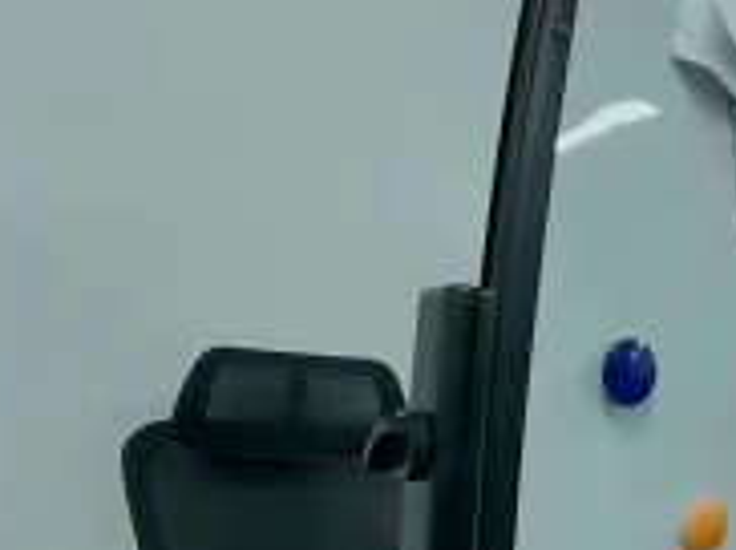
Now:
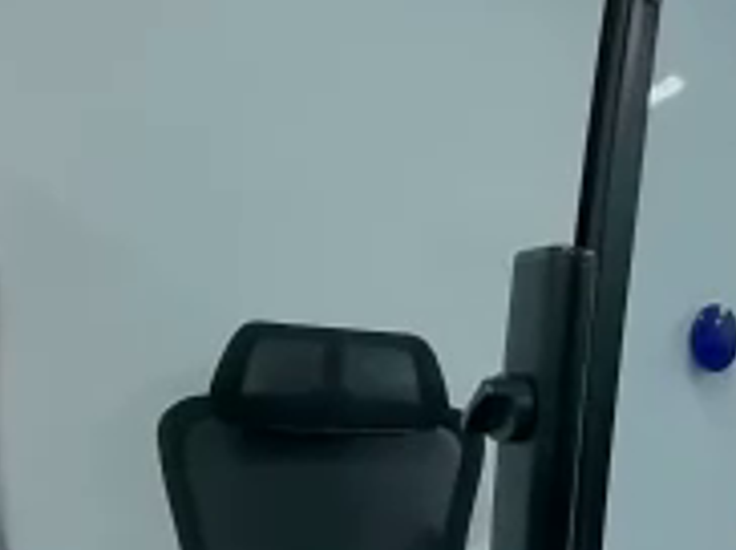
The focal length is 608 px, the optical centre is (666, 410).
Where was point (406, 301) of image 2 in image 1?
[373, 325]
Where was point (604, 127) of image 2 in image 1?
[509, 162]
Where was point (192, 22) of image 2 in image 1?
[160, 46]
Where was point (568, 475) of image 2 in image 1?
[468, 513]
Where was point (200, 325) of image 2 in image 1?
[164, 349]
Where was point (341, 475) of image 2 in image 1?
[303, 501]
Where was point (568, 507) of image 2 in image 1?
[469, 544]
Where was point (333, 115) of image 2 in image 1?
[300, 140]
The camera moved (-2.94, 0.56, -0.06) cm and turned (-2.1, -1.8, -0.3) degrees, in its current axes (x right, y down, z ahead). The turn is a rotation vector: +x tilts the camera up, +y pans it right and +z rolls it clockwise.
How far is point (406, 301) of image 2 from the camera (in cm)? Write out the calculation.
Match in image 1: (373, 325)
Lens distortion: too large to triangulate
Depth by eye ≈ 108.1 cm
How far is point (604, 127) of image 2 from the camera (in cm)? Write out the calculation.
Match in image 1: (509, 162)
Lens distortion: too large to triangulate
Depth by eye ≈ 22.1 cm
